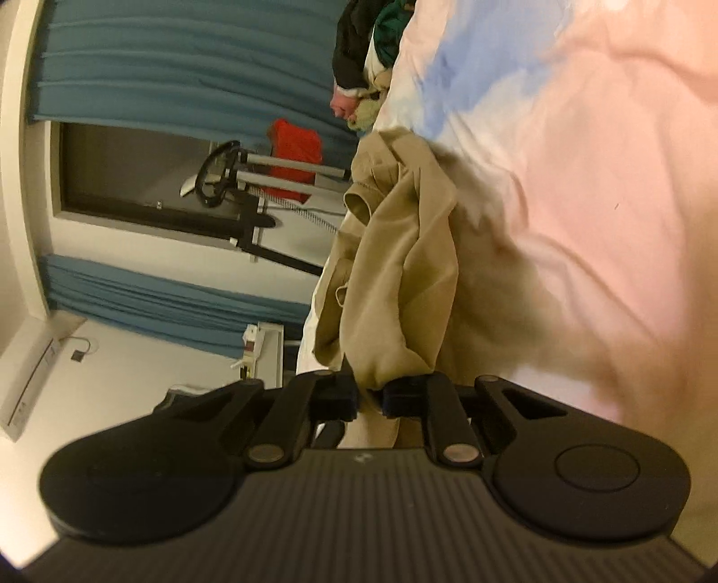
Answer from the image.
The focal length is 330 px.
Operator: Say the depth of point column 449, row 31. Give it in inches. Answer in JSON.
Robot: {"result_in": 12.2}
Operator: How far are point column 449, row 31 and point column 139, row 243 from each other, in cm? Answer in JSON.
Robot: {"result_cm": 201.1}
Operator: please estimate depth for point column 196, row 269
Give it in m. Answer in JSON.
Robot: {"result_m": 1.837}
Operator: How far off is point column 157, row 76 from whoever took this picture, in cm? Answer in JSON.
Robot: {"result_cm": 112.4}
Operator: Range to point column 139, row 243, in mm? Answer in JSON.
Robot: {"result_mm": 1683}
